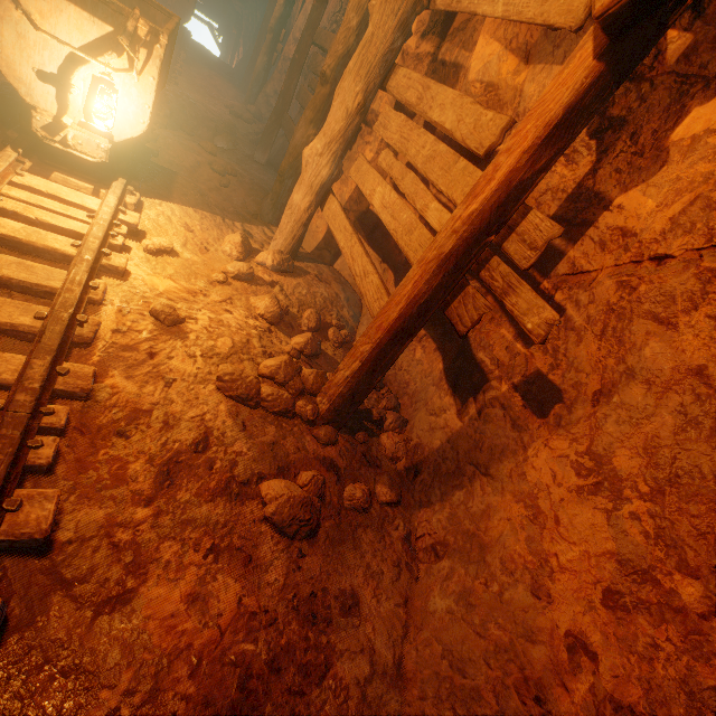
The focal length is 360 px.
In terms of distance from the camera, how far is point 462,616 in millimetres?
1785

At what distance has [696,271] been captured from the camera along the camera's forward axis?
1.60 m

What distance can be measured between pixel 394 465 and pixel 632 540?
172 centimetres

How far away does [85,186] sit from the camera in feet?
10.9

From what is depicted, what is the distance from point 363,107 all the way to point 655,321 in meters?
3.26

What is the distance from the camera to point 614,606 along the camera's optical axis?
4.72 ft

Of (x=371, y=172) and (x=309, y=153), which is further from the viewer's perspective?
(x=309, y=153)

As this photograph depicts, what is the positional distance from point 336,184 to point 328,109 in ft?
2.81

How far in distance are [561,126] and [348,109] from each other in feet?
8.77

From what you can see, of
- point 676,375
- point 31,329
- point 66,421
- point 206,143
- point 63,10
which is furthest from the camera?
point 206,143

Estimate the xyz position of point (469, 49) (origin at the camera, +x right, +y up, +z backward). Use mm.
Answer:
(993, 2749, -3193)

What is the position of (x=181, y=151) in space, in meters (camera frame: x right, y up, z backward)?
(-2.52, 2.95, -5.11)

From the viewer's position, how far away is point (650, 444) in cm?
160

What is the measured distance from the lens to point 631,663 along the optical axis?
4.33 ft

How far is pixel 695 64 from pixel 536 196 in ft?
2.88

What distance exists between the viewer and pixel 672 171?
70.5 inches

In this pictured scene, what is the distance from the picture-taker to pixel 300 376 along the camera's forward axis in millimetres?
2910

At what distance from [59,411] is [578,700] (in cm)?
261

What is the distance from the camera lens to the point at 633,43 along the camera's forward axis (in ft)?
4.70

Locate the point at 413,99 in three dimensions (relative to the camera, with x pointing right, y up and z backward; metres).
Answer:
(0.47, 2.21, -3.06)

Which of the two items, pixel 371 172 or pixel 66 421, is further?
pixel 371 172

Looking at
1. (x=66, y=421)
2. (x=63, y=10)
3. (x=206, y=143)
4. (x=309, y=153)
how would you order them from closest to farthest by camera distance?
(x=66, y=421)
(x=63, y=10)
(x=309, y=153)
(x=206, y=143)

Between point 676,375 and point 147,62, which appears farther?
point 147,62
